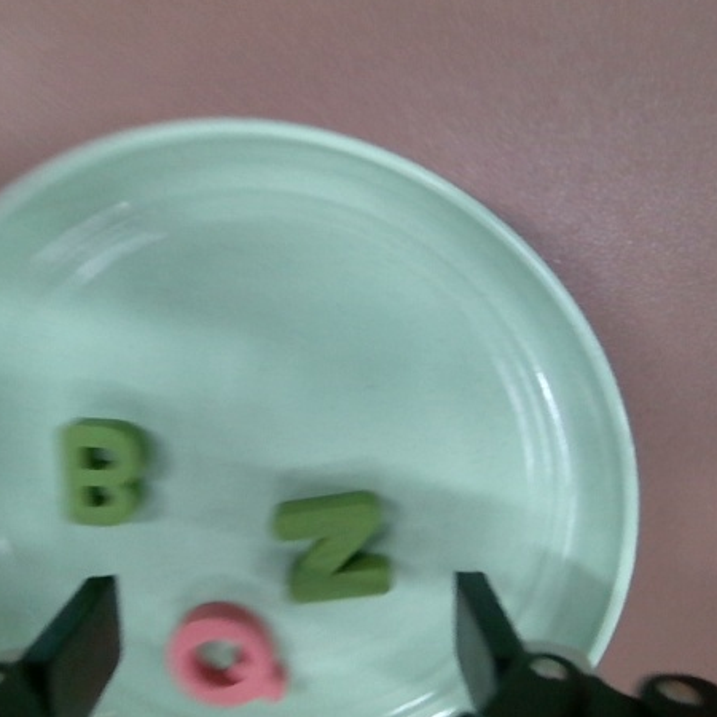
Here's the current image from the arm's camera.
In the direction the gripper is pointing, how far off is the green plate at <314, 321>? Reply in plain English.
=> Looking down the gripper's axis, the fingertips are behind the green plate at <314, 321> by 11 mm.
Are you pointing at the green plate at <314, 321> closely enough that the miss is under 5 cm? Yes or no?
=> No
